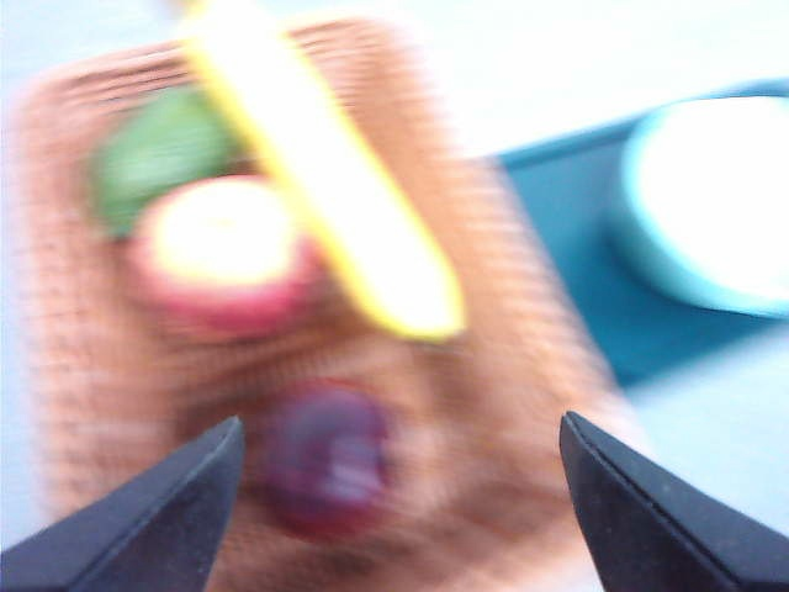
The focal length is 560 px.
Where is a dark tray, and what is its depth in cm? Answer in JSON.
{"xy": [645, 332], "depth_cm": 30.9}
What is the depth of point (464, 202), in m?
0.26
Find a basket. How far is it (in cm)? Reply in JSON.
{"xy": [125, 391], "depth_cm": 24.4}
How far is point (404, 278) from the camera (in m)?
0.26
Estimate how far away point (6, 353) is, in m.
0.27
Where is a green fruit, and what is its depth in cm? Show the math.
Location: (176, 142)
Endpoints: (95, 194), (218, 116)
Apparent size = sqrt((218 - 95)^2 + (194 - 116)^2) = 146 px
Physical size: about 6.7 cm
Depth = focal length * physical size / apparent size = 560 * 6.7 / 146 = 25.7 cm
